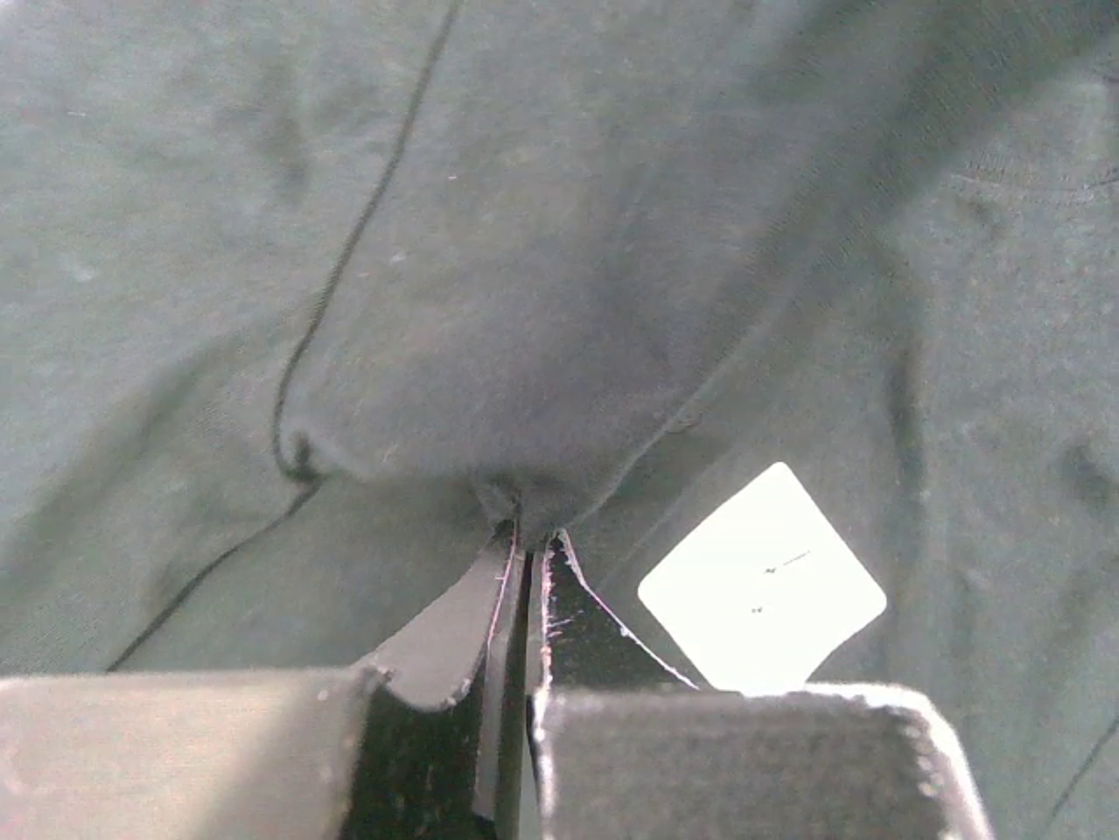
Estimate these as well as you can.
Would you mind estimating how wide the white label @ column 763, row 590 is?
My estimate is 4.9 centimetres.
